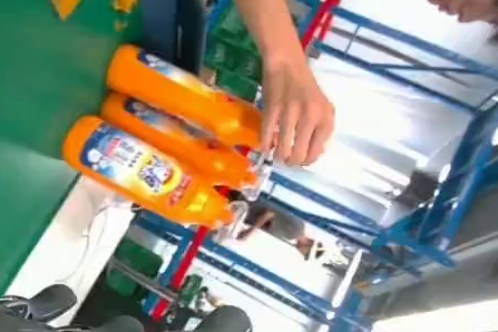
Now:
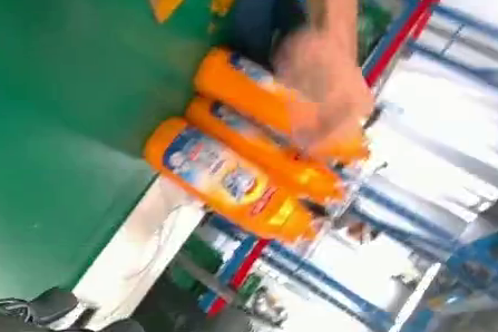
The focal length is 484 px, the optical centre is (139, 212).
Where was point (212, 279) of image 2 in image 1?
[152, 281]
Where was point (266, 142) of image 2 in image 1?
[180, 133]
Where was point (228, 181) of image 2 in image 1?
[145, 172]
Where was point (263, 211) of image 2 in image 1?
[181, 198]
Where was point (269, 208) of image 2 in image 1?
[186, 196]
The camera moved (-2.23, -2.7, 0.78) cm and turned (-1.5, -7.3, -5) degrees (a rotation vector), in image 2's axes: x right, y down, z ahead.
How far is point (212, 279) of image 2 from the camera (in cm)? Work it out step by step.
Same point in image 1: (152, 281)
Lens distortion: small
Without the rotation = (152, 281) rotated by (1.5, 7.3, 5) degrees = (208, 272)
Parallax in y = 272 - 279 = -7 px, too small to triangulate
Depth by eye ≈ 250.8 cm
